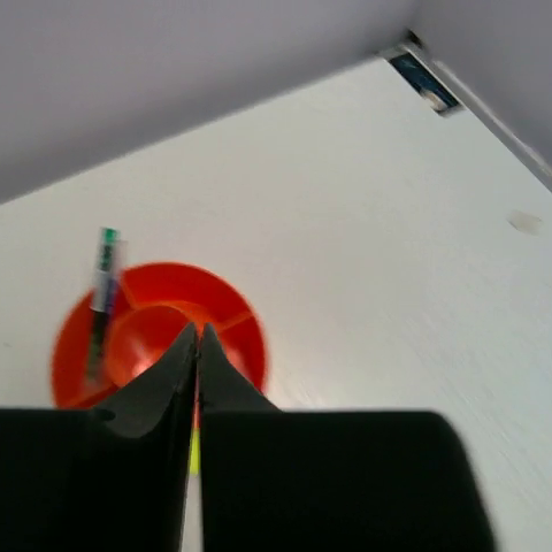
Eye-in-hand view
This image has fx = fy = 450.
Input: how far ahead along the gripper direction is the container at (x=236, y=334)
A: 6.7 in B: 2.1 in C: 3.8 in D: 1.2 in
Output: C
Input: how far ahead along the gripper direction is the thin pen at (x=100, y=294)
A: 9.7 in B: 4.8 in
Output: B
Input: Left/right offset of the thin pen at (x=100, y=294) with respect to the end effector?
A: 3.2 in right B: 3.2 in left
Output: B
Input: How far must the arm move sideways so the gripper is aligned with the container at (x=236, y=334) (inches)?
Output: 0.8 in right
